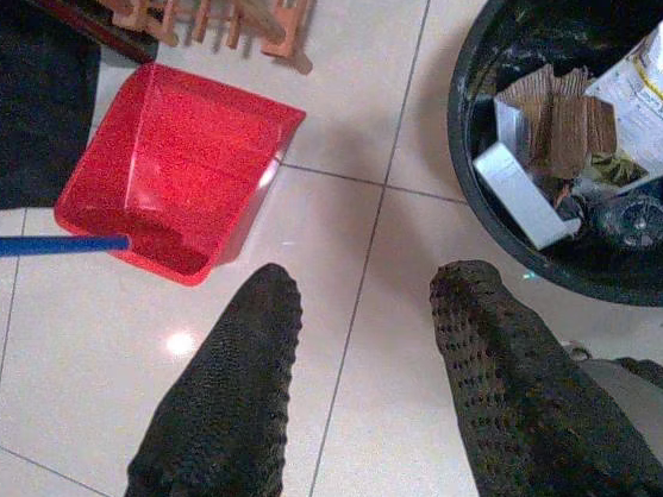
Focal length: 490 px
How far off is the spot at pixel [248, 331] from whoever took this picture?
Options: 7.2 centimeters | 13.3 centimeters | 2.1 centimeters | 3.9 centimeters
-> 7.2 centimeters
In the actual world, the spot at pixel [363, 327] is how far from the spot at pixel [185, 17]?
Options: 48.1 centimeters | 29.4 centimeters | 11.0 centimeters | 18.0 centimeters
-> 48.1 centimeters
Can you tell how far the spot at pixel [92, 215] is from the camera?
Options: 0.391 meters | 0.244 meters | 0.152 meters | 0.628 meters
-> 0.628 meters
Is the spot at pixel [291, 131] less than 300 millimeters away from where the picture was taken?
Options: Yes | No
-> No
